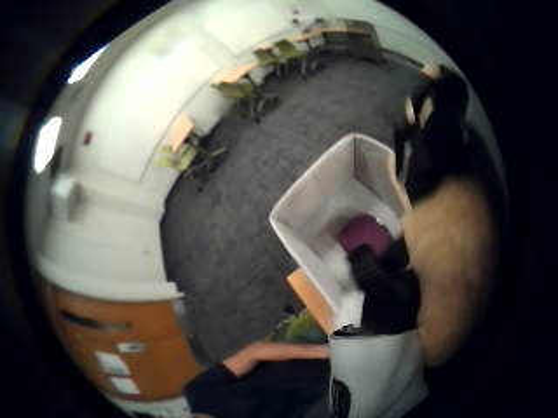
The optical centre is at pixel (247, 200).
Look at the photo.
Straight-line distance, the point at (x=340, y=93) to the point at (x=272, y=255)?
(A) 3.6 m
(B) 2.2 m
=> B
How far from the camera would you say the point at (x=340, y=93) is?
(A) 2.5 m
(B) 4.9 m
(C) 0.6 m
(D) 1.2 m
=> D
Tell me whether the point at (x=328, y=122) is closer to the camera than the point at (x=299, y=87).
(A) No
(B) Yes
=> B
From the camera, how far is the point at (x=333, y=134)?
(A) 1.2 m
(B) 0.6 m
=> A
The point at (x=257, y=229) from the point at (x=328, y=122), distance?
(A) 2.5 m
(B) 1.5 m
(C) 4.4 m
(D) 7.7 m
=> B
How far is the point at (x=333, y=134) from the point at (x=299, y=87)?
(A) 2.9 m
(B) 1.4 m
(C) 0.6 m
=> B
